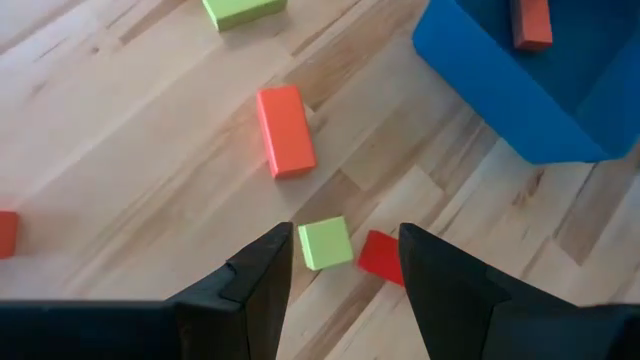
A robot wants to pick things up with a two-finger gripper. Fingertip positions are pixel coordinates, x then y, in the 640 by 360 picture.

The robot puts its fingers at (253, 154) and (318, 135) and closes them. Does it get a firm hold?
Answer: Yes

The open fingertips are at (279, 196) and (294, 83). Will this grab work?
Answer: Yes

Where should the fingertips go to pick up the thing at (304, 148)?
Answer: [[250, 144], [317, 131]]

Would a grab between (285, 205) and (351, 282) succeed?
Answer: Yes

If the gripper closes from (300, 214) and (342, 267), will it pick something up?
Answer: Yes

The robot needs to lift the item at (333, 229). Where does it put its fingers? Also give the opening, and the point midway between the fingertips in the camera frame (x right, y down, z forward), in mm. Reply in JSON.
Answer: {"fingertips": [[287, 251], [354, 232]], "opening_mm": 51, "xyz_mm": [0, 43, 236]}

